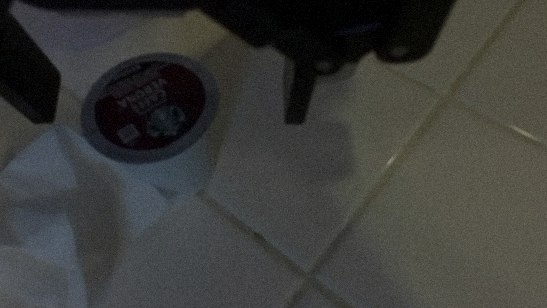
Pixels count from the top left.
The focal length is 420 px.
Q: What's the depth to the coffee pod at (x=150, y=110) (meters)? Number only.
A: 0.142
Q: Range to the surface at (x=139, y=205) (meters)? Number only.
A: 0.166
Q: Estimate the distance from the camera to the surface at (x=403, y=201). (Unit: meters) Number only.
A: 0.180
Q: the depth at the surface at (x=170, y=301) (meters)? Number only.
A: 0.160
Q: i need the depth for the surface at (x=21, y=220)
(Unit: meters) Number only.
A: 0.138
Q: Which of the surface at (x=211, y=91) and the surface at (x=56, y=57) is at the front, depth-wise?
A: surface at (x=211, y=91)
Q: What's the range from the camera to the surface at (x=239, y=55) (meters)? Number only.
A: 0.226
